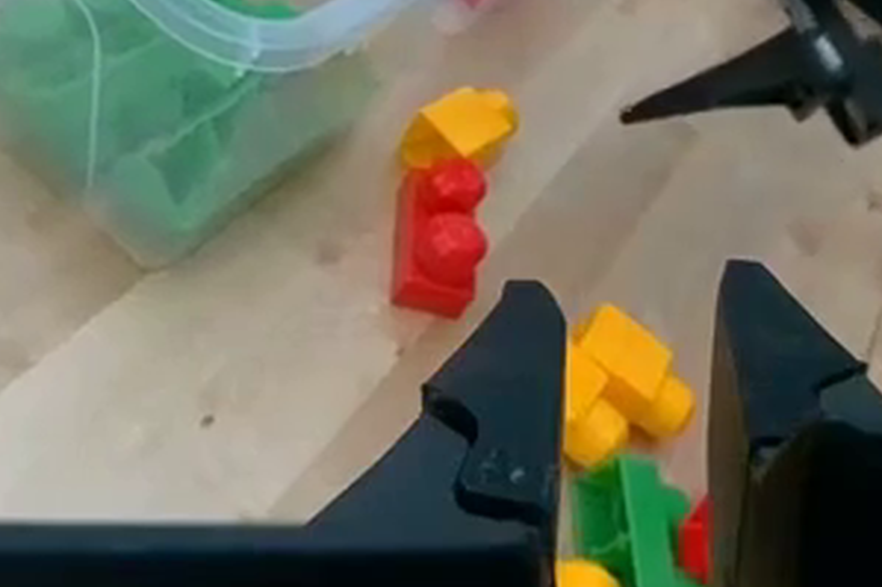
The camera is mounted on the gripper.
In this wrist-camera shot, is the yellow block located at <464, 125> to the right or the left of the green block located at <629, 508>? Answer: left
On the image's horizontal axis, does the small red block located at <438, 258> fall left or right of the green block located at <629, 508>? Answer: left
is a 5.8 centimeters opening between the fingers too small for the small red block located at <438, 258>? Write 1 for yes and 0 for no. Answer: 0
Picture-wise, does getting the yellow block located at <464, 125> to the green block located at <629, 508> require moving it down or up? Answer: down
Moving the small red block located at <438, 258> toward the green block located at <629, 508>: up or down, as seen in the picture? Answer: down
